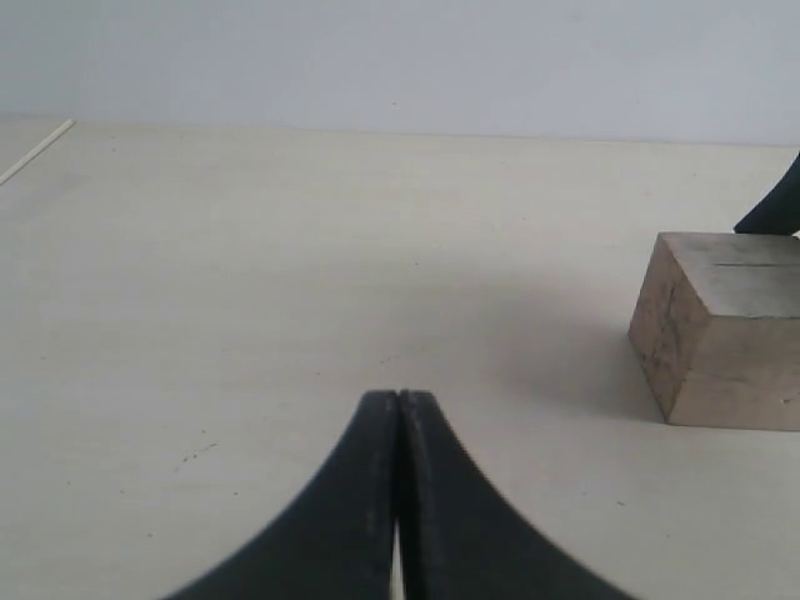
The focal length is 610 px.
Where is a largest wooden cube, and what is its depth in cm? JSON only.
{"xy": [719, 328], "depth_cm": 29.2}
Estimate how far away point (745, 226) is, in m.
0.36
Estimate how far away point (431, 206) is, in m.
0.54
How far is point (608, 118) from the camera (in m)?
0.65
